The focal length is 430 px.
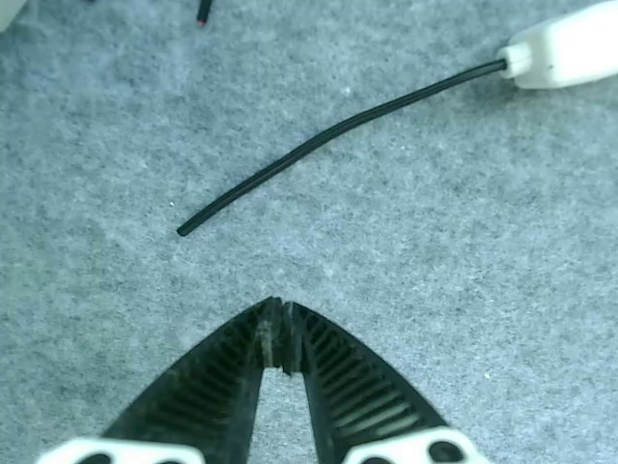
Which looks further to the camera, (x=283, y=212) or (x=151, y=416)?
(x=283, y=212)

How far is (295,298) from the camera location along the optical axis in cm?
18.4

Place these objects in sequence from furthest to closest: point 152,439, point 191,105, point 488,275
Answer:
point 488,275 → point 191,105 → point 152,439

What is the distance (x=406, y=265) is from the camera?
0.18 metres

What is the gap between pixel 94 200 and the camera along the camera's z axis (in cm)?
16.7

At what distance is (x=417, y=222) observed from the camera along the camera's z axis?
17.5cm

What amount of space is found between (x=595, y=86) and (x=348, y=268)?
11.5 centimetres

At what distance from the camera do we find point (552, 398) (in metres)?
0.21

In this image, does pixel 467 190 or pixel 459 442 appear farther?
pixel 467 190

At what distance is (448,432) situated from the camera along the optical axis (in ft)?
0.26

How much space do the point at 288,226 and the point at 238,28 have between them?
0.07 metres

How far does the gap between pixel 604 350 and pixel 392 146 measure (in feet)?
0.45

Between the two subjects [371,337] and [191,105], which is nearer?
[191,105]

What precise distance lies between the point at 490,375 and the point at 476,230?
0.07 m

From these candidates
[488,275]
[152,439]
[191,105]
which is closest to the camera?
[152,439]

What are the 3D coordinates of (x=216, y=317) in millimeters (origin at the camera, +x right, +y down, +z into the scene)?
(-43, 36, 185)

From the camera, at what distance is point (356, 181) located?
0.554 feet

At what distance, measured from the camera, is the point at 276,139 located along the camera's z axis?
0.16m

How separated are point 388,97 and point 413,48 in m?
0.02

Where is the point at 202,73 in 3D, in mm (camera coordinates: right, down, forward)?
(-41, -56, 154)

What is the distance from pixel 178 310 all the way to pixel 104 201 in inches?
2.07

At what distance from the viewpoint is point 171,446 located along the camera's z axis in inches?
2.94

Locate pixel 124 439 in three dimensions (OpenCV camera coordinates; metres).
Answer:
(-0.034, 0.036, 0.075)
